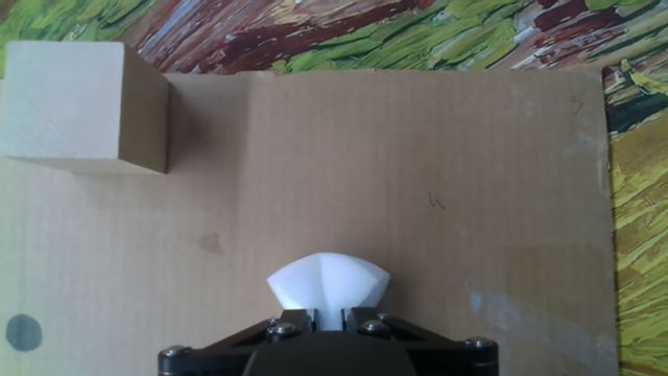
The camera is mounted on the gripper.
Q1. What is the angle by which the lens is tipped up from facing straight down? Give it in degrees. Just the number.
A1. 5

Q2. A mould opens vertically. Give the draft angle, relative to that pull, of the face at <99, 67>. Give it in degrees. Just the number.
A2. 88

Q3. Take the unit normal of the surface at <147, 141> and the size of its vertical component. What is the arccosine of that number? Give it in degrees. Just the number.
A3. 90

